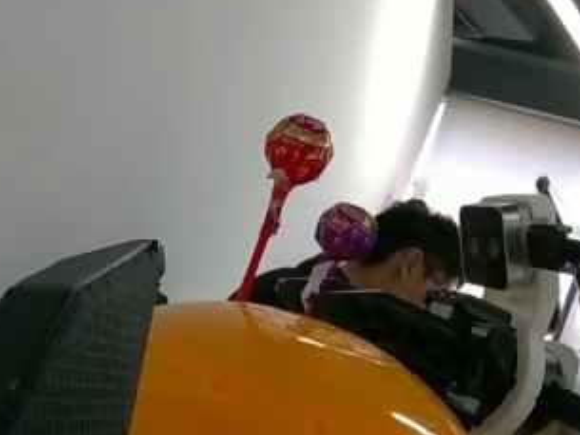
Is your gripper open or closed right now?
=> Can't tell from this view
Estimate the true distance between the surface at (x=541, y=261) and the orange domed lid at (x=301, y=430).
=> About 18.5 centimetres apart.
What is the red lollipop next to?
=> A purple lollipop
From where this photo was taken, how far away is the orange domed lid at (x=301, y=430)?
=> It's 21.7 centimetres away.
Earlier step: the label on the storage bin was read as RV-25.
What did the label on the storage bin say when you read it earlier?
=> The storage bin's label said RV-25.
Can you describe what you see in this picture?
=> A red lollipop and a purple lollipop stand behind a shiny orange rounded surface, with a dark-haired person, black and white equipment and a pale wall in the background.
